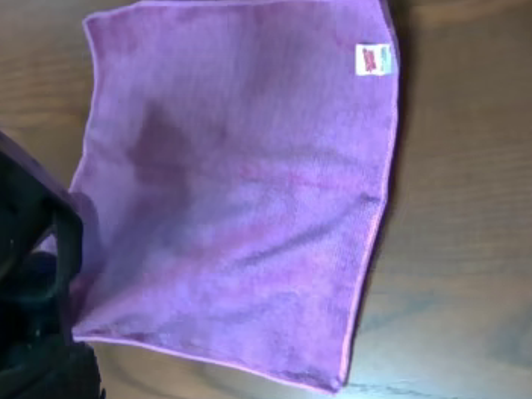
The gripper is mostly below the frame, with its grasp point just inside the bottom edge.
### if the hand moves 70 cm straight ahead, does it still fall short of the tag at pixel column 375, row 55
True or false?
False.

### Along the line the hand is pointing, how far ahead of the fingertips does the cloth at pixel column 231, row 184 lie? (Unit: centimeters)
~29.0 cm.

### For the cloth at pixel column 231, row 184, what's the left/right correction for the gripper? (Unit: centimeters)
8.2 cm left.

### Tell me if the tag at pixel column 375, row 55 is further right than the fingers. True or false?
True.

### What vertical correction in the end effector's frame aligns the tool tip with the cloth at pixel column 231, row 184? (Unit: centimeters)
7.7 cm down.

